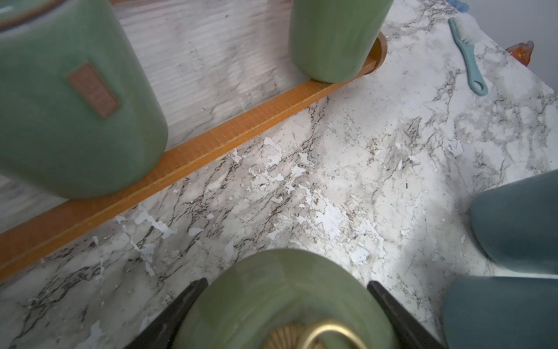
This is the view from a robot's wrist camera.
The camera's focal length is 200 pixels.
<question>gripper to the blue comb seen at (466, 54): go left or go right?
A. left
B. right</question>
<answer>B</answer>
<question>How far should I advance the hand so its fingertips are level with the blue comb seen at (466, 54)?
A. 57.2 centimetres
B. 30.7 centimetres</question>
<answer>B</answer>
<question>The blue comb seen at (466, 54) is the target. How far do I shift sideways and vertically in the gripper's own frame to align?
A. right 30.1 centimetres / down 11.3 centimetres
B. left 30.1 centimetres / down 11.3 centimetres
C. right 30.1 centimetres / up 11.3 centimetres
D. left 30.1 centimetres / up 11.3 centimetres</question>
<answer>C</answer>
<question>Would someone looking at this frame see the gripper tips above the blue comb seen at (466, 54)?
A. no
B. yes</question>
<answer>A</answer>
